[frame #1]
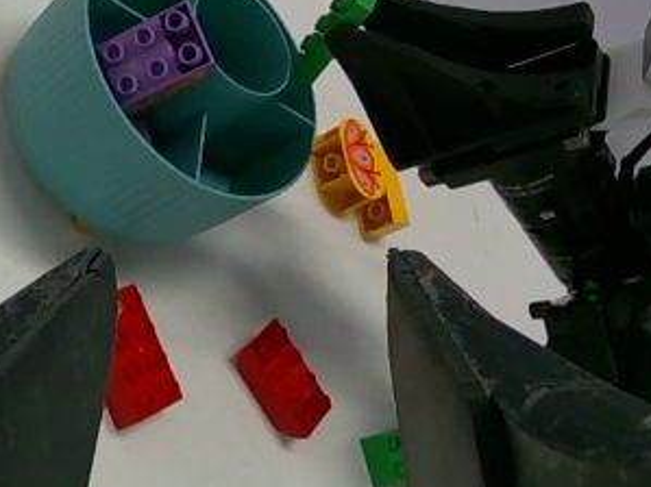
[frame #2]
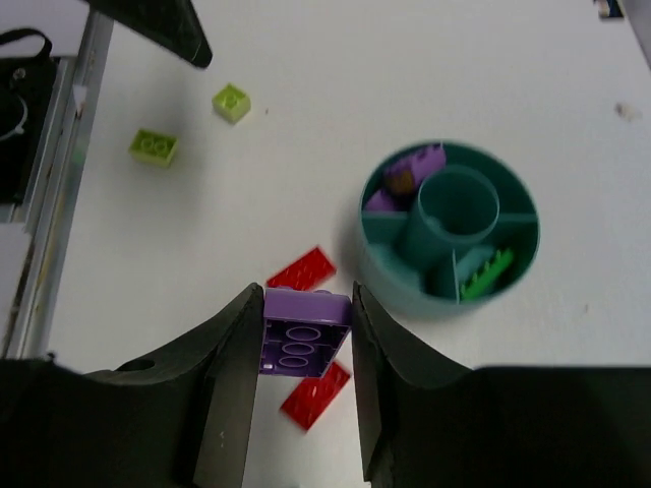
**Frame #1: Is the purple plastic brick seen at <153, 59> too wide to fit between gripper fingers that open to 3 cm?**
Yep

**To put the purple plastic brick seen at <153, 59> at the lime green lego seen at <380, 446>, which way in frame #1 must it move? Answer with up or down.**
Down

